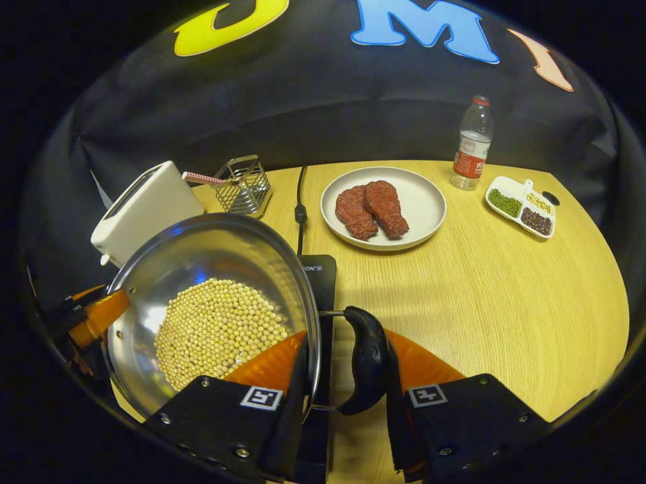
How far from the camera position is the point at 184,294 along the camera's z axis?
0.738ft

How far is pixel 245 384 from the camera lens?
0.07 m

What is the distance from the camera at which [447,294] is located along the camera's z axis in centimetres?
23.7

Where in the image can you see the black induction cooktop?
(315,275)

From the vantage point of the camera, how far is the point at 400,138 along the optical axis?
0.43 m

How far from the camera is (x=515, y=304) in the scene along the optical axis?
191 millimetres

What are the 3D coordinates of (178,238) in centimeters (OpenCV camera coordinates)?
(-17.3, -0.5, 21.5)

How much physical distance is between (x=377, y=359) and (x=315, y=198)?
362 mm

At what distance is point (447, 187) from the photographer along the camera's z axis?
14.79 inches

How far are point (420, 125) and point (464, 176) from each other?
0.577 ft

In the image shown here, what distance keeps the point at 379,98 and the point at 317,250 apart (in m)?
0.39

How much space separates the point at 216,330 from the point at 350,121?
49.6cm

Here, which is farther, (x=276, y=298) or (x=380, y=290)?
(x=380, y=290)

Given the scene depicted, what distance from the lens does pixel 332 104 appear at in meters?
0.38

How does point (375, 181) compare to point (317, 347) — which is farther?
point (375, 181)

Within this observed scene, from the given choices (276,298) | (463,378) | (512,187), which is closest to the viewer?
(463,378)

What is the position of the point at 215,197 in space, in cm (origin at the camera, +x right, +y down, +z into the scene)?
(-26.7, -12.4, 47.9)

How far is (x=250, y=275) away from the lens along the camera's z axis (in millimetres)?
217
